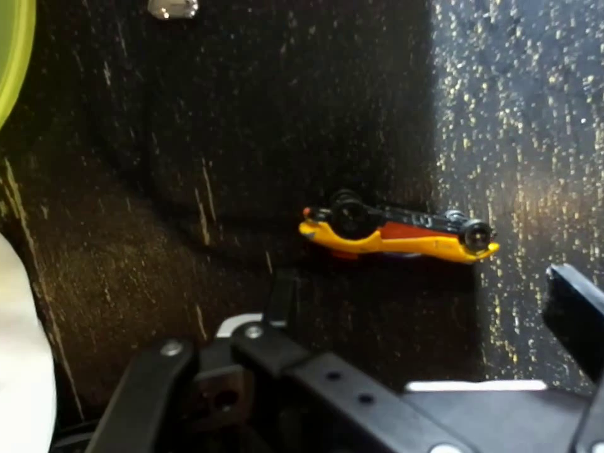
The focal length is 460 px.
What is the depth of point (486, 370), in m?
0.201
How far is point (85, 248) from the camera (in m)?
0.185
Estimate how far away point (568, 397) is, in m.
0.094
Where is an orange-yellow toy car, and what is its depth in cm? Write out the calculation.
Position in the image: (356, 228)
Edge pixels: (304, 216), (494, 251)
Apparent size = √((494 - 304)² + (251 - 216)²) = 193 px
Actual size ≈ 6.9 cm
Depth = focal length × actual size / apparent size = 460 × 6.9 / 193 = 16.4 cm
